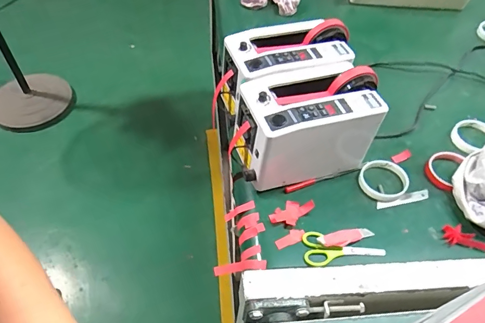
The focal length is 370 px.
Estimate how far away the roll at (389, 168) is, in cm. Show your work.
Edges: (357, 180), (409, 181)
Physical size across the line of sight ≈ 9.5 cm
Size in the image = √((409 - 357)² + (181 - 180)²) = 52 px
Depth = focal length × physical size / size in the image = 370 × 9.5 / 52 = 67.6 cm
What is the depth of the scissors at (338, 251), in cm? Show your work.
Edges: (304, 252), (386, 252)
Physical size across the line of sight ≈ 13.1 cm
Size in the image = 386 - 304 = 82 px
Depth = focal length × physical size / size in the image = 370 × 13.1 / 82 = 59.1 cm
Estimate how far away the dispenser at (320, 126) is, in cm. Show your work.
Edges: (237, 141), (389, 107)
Physical size across the line of sight ≈ 27.3 cm
Size in the image = √((389 - 237)² + (141 - 107)²) = 156 px
Depth = focal length × physical size / size in the image = 370 × 27.3 / 156 = 64.8 cm
